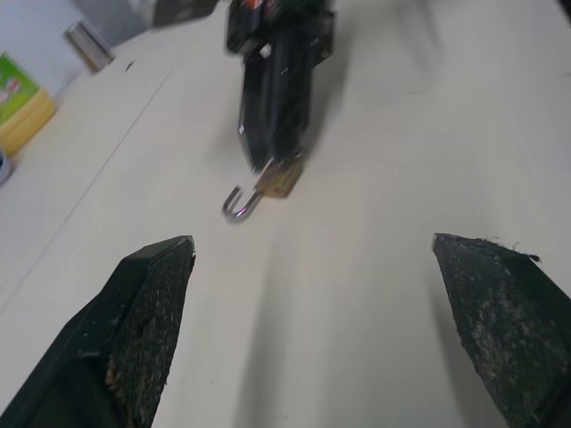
* **the small golden block @ (282,177) depth (from camera):** 199 millimeters
* **the spot at (49,97) distance from lens:** 580 millimeters
* **the spot at (248,146)/the spot at (93,202) farther from lens:** The spot at (93,202)
